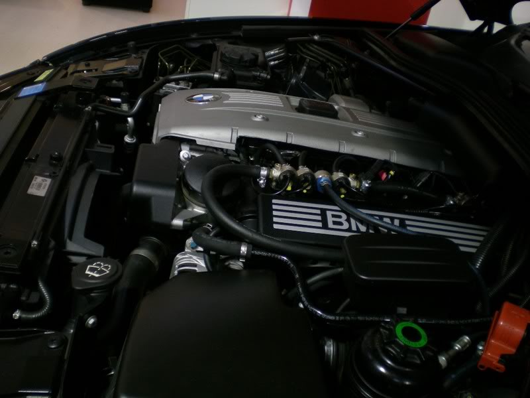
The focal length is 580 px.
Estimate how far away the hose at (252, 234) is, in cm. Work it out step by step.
Endpoints: (204, 177), (342, 259)
Actual size ≈ 24.4 cm
Size in the image = √((342 − 204)² + (259 − 177)²) = 161 px
Distance = focal length × actual size ÷ size in the image = 580 × 24.4 ÷ 161 = 87.9 cm
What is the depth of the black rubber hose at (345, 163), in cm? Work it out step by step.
Endpoints: (332, 164), (359, 163)
Actual size ≈ 4.3 cm
Size in the image = √((359 − 332)² + (164 − 163)²) = 27 px
Distance = focal length × actual size ÷ size in the image = 580 × 4.3 ÷ 27 = 92.4 cm
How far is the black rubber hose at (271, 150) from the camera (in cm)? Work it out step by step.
Endpoints: (254, 157), (284, 160)
Actual size ≈ 4.8 cm
Size in the image = √((284 − 254)² + (160 − 157)²) = 30 px
Distance = focal length × actual size ÷ size in the image = 580 × 4.8 ÷ 30 = 92.8 cm
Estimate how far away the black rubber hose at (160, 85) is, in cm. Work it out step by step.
Endpoints: (85, 110), (230, 75)
Actual size ≈ 30.8 cm
Size in the image = √((230 − 85)² + (110 − 75)²) = 149 px
Distance = focal length × actual size ÷ size in the image = 580 × 30.8 ÷ 149 = 119.9 cm
